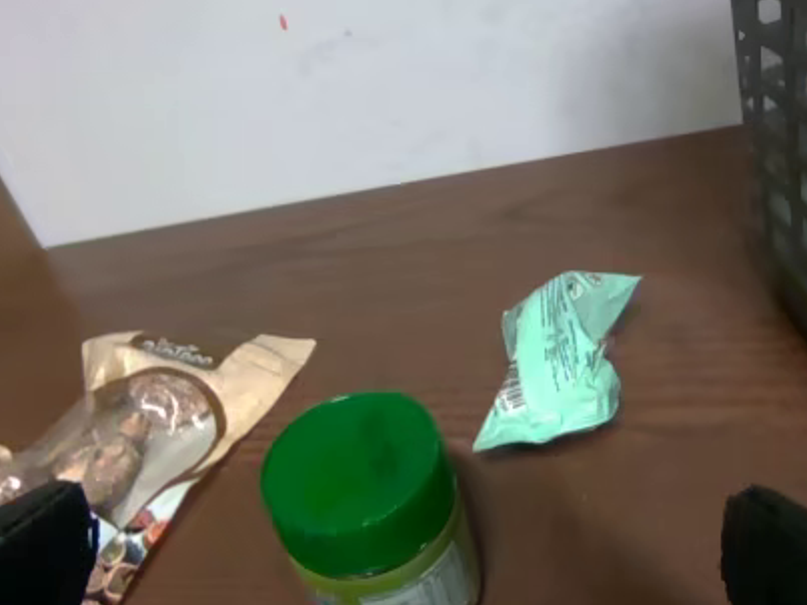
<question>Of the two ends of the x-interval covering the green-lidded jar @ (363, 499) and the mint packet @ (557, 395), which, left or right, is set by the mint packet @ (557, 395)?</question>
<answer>Right.</answer>
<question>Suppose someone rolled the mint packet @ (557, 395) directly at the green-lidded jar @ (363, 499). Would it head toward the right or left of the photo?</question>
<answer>Left.</answer>
